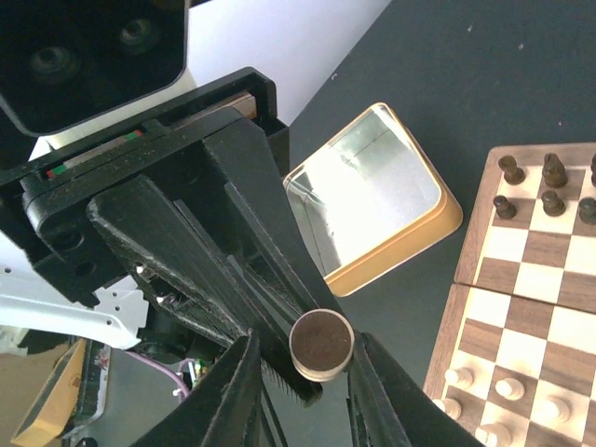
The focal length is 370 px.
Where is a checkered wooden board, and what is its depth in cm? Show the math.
Position in the image: (538, 344)
Edge pixels: (507, 427), (534, 300)
Size in the image = √((534 − 507)² + (427 − 300)²) = 130 px
Real size ≈ 9.9 cm
Depth = focal length × real size ÷ size in the image = 370 × 9.9 ÷ 130 = 28.2 cm
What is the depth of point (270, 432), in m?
0.44
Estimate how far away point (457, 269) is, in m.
0.34
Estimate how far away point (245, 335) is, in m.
0.09
